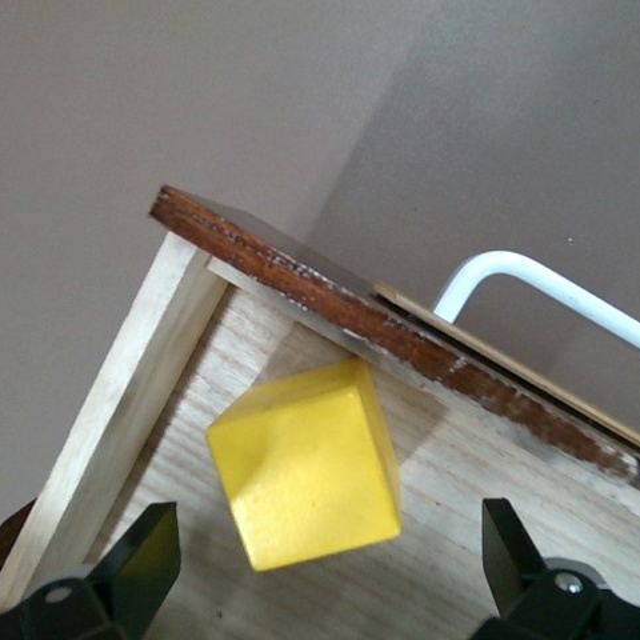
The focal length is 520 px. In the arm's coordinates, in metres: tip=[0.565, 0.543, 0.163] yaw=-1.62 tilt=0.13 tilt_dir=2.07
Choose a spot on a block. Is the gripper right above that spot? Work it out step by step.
Block: at (310, 464)
Going straight down, the gripper lands at: (330, 509)
Gap right in the image ≈ -0.004 m
Gap up in the image ≈ 0.021 m
Image right, in the arm's axes = (cos(yaw), sin(yaw)) = (cos(-1.62), sin(-1.62)) = (-0.049, -0.999)
Image up, in the arm's axes = (-sin(yaw), cos(yaw)) = (0.999, -0.049)
Move = gap right × image right + gap up × image up = -0.004 × (-0.049, -0.999) + 0.021 × (0.999, -0.049) = (0.021, 0.003) m
Target = tip + move = (0.565, 0.543) + (0.021, 0.003) = (0.586, 0.546) m
Distance to move = √(0.021² + 0.003²) = 0.021 m
Lined up (within 0.02 m)? 0.021 ≥ 0.02, so no
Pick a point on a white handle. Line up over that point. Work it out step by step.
White handle: at (614, 324)
Going straight down, the gripper lands at: (330, 509)
Gap right in the image ≈ 0.088 m
Gap up in the image ≈ 0.057 m
Image right, in the arm's axes = (cos(yaw), sin(yaw)) = (cos(-1.62), sin(-1.62)) = (-0.049, -0.999)
Image up, in the arm's axes = (-sin(yaw), cos(yaw)) = (0.999, -0.049)
Move = gap right × image right + gap up × image up = 0.088 × (-0.049, -0.999) + 0.057 × (0.999, -0.049) = (0.053, -0.091) m
Target = tip + move = (0.565, 0.543) + (0.053, -0.091) = (0.618, 0.452) m
Distance to move = √(0.053² + (-0.091)²) = 0.105 m
Already lined up (within 0.02 m)? 0.105 ≥ 0.02, so no
